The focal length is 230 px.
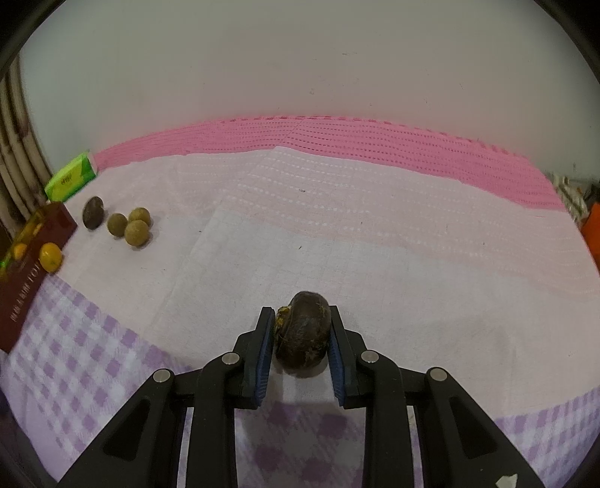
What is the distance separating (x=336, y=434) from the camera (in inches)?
3.34

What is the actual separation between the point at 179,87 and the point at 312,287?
0.484 metres

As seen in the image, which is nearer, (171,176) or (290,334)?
(290,334)

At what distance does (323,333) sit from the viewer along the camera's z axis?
0.310 feet

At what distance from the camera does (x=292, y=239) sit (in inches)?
6.58

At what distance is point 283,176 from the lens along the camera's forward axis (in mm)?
220

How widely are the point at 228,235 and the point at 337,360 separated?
0.418 feet

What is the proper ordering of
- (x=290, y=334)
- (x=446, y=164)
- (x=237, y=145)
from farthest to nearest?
(x=237, y=145)
(x=446, y=164)
(x=290, y=334)

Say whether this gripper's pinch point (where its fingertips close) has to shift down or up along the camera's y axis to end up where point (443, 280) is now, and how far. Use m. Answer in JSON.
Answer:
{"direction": "up", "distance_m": 0.019}

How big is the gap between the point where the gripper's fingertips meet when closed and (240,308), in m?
0.036

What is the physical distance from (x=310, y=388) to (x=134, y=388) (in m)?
0.106

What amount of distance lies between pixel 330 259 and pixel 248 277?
55 millimetres

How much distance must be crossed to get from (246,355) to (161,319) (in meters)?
0.085

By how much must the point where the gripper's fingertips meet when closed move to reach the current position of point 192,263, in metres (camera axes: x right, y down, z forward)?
(-0.078, -0.030, 0.027)

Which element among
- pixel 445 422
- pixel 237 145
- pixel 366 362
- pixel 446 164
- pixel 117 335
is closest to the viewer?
pixel 445 422

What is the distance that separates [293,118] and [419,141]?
0.210 metres

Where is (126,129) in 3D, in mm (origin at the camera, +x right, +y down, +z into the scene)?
(-461, -337, 425)

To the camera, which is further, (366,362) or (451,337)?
(451,337)

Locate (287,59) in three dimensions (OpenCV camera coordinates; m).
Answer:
(-0.018, -0.321, 0.281)

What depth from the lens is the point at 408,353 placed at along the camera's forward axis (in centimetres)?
10.8

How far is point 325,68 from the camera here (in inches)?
11.13

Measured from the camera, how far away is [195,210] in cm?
19.8

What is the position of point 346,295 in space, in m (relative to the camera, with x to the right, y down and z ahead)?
(0.029, 0.025, 0.135)

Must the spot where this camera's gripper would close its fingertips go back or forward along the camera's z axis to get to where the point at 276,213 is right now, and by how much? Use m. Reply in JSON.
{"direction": "forward", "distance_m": 0.056}

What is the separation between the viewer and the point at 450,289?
0.131 m

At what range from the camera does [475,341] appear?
105mm

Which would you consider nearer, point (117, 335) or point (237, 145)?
point (117, 335)
